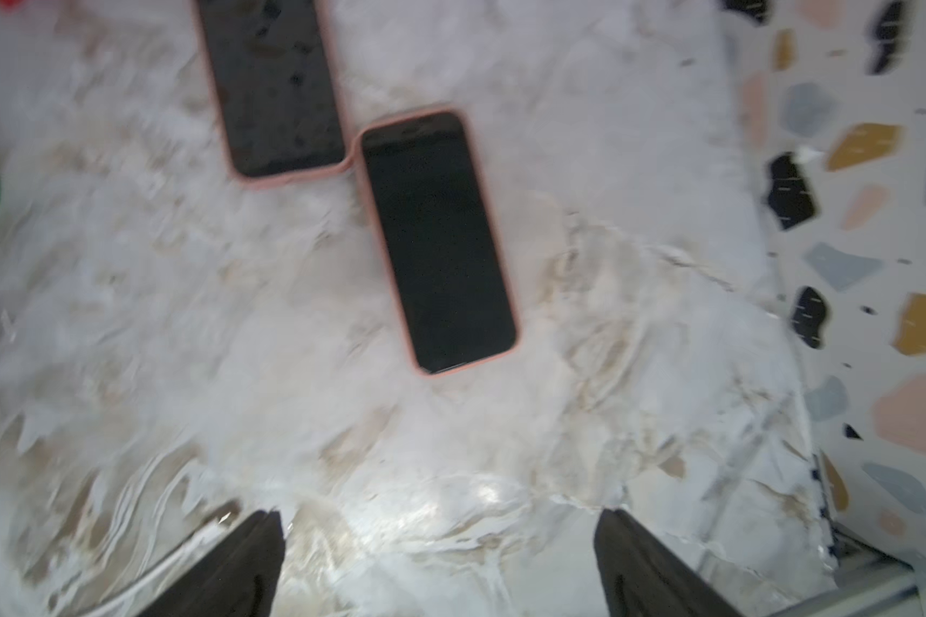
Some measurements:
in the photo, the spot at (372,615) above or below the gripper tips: below
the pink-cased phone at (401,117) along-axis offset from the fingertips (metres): 0.189
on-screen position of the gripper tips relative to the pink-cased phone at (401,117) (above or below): below
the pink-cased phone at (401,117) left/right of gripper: left
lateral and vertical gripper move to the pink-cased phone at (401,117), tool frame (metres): 0.027 left, then 0.093 up
